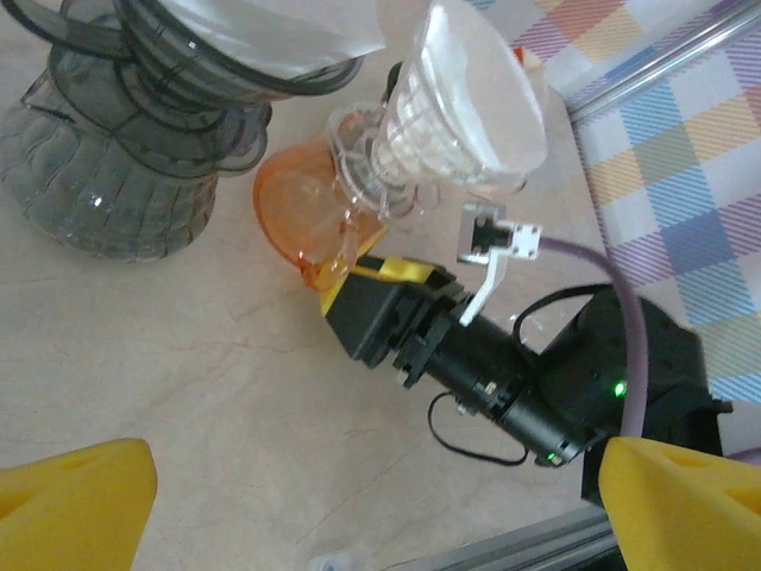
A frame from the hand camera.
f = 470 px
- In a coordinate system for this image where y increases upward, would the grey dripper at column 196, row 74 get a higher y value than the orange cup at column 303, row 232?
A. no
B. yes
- B. yes
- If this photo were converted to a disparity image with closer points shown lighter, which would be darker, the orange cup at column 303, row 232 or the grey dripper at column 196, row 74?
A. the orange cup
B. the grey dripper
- A. the orange cup
